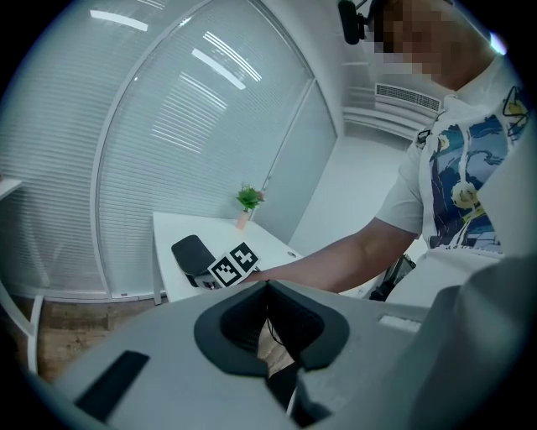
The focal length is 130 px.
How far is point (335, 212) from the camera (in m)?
1.861
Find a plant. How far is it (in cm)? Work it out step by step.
Position in the image: (248, 197)
Endpoints: (240, 202), (258, 190)
Size in the image = √((258 - 240)² + (202 - 190)²) = 22 px
Real size ≈ 14.5 cm
Depth = focal length × real size / size in the image = 130 × 14.5 / 22 = 85.7 cm
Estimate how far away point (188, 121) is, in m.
0.515
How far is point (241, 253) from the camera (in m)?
0.251
